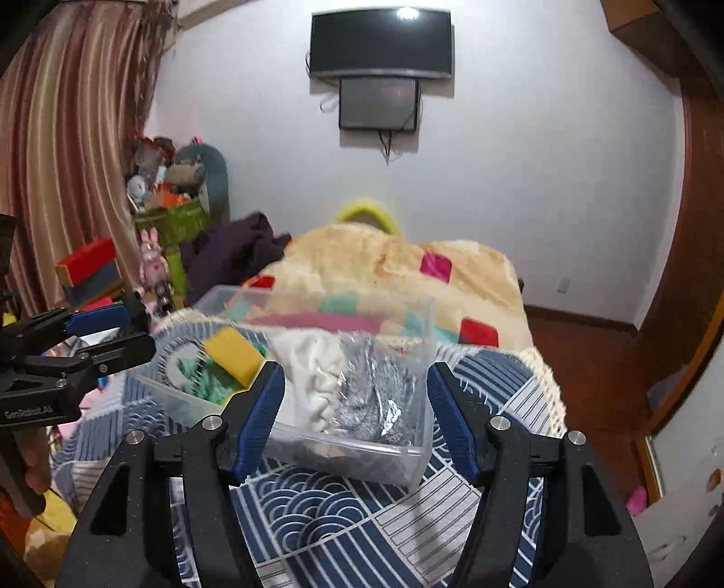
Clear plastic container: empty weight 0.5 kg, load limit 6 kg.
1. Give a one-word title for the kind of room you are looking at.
Bedroom
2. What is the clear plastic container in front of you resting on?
The clear container is resting on a blue and white patterned cover.
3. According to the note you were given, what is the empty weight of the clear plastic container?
The clear plastic container's empty weight is 0.5 kg.
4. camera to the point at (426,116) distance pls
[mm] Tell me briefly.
I'd say 1164 mm.
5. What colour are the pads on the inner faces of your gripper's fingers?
Dark blue
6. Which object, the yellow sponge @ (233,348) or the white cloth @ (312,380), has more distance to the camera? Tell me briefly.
The yellow sponge is more distant.
